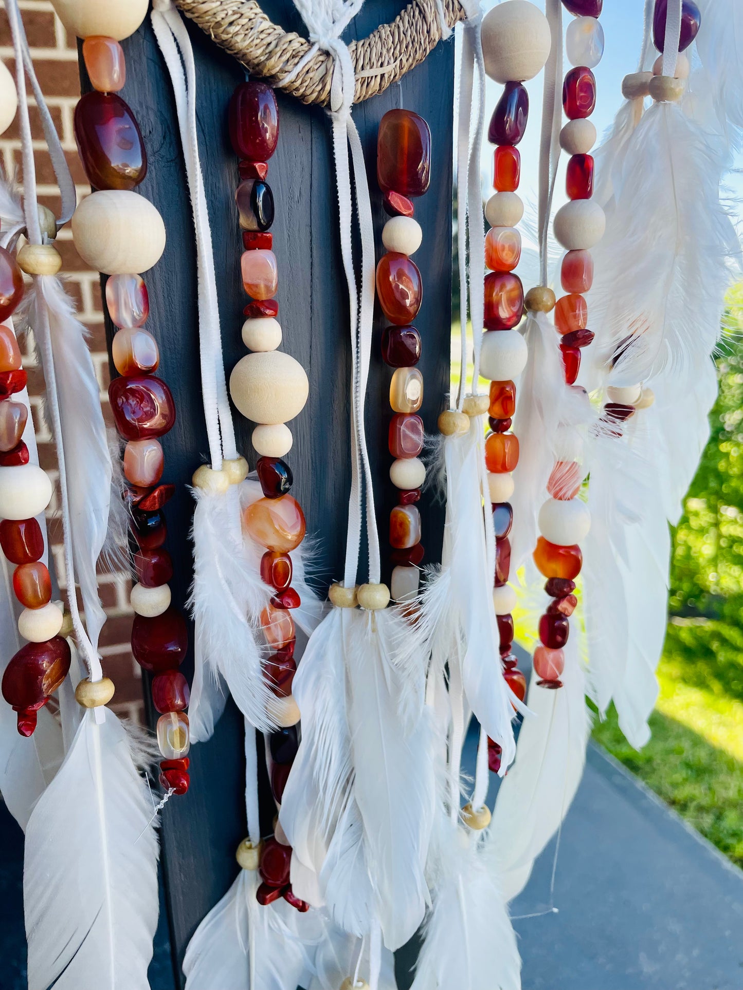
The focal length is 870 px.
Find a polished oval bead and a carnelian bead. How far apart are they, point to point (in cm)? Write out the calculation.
Polished oval bead: at (109, 142), depth: about 18.5 cm
Carnelian bead: at (398, 287), depth: about 21.7 cm
Gap in the image plane: about 6.7 cm
Depth gap = 21.7 - 18.5 = 3.2 cm
Total distance = sqrt(gap in the image plane^2 + depth gap^2) = sqrt(6.7^2 + 3.2^2) = 7.4 cm
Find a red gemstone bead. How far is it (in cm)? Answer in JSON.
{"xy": [254, 121], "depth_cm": 19.7}
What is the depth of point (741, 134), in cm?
24.4
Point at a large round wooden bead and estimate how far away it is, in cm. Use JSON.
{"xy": [118, 231], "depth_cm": 18.5}
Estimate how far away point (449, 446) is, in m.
0.237
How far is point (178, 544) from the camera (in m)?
0.226
